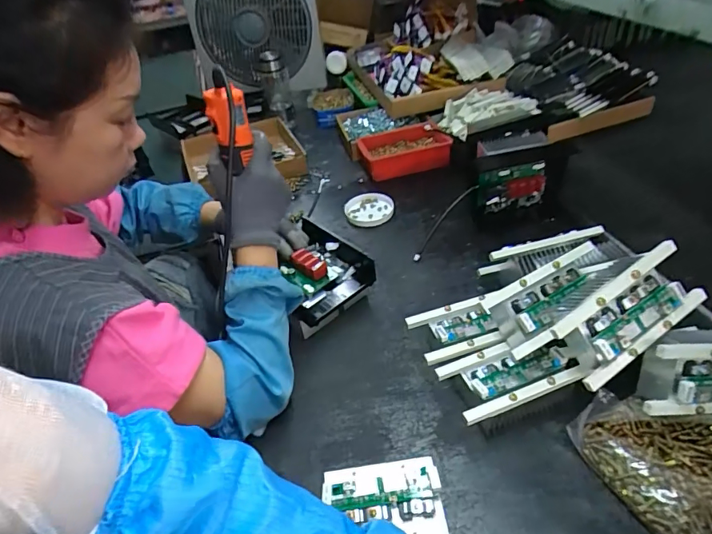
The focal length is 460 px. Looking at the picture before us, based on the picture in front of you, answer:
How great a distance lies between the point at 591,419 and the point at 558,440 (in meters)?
0.047

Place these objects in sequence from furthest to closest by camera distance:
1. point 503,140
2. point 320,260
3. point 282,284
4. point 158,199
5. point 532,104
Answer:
point 532,104 → point 503,140 → point 158,199 → point 320,260 → point 282,284

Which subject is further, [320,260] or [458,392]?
[320,260]

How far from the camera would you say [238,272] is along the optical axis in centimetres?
58.2

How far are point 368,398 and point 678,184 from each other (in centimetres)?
94.5

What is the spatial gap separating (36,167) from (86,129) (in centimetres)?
5.9

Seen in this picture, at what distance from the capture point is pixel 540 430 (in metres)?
0.572

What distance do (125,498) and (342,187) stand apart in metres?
0.952

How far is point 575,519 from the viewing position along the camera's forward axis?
1.606 ft

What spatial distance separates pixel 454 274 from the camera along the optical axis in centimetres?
81.8

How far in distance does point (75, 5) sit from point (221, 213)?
17.38 inches

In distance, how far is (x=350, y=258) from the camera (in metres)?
0.781

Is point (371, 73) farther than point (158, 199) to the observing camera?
Yes

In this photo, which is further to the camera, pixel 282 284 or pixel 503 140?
pixel 503 140

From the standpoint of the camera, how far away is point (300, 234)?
805mm

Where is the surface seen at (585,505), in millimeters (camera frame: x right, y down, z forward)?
(252, 262, 500)

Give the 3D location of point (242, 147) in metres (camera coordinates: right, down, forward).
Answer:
(-0.141, -0.148, 0.562)

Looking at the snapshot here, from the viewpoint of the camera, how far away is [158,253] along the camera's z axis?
3.048ft

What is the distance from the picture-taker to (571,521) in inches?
19.21

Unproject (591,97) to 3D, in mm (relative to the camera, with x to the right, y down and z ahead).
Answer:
(653, -471, 1263)

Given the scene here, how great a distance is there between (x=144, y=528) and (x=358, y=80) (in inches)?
65.28

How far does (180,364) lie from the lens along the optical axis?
0.477m

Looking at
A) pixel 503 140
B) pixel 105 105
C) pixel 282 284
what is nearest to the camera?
pixel 105 105
